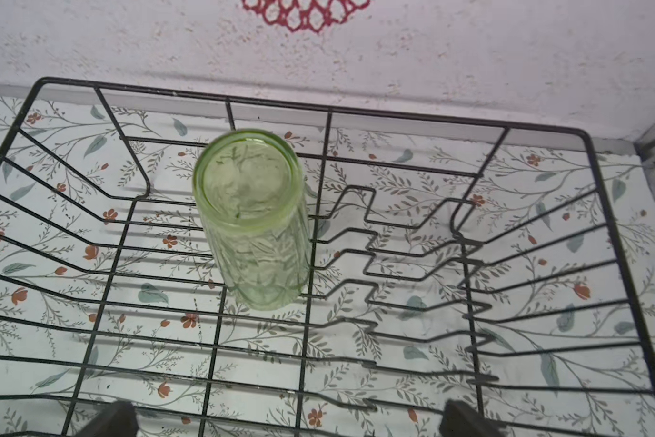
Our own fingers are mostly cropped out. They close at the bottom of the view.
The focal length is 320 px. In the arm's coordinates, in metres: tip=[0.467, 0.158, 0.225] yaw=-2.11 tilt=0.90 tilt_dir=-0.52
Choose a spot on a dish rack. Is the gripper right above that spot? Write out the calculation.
Dish rack: pixel (289, 405)
Going straight down, the gripper lands at: (293, 405)
Offset right in the picture ≈ -0.004 m
Offset up in the picture ≈ 0.000 m
Picture right, in the arm's axes = (cos(yaw), sin(yaw)) = (cos(-2.11), sin(-2.11)) = (-0.513, -0.858)
Picture up, in the arm's axes = (-sin(yaw), cos(yaw)) = (0.858, -0.513)
Move = offset right × picture right + offset up × picture up = -0.004 × (-0.513, -0.858) + 0.000 × (0.858, -0.513) = (0.002, 0.003) m
Goal = tip + move = (0.467, 0.158) + (0.002, 0.003) = (0.469, 0.161) m
Length of the move = √(0.002² + 0.003²) = 0.004 m
Lined up (within 0.02 m)? 0.004 < 0.02, so yes
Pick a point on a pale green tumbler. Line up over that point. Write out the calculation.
Pale green tumbler: pixel (248, 175)
Going straight down, the gripper lands at: (293, 405)
Offset right in the picture ≈ -0.022 m
Offset up in the picture ≈ 0.107 m
Picture right, in the arm's axes = (cos(yaw), sin(yaw)) = (cos(-2.11), sin(-2.11)) = (-0.513, -0.858)
Picture up, in the arm's axes = (-sin(yaw), cos(yaw)) = (0.858, -0.513)
Move = offset right × picture right + offset up × picture up = -0.022 × (-0.513, -0.858) + 0.107 × (0.858, -0.513) = (0.103, -0.036) m
Goal = tip + move = (0.467, 0.158) + (0.103, -0.036) = (0.570, 0.122) m
Length of the move = √(0.103² + (-0.036)²) = 0.109 m
Lined up to begin with (within 0.02 m)? 0.109 ≥ 0.02, so no
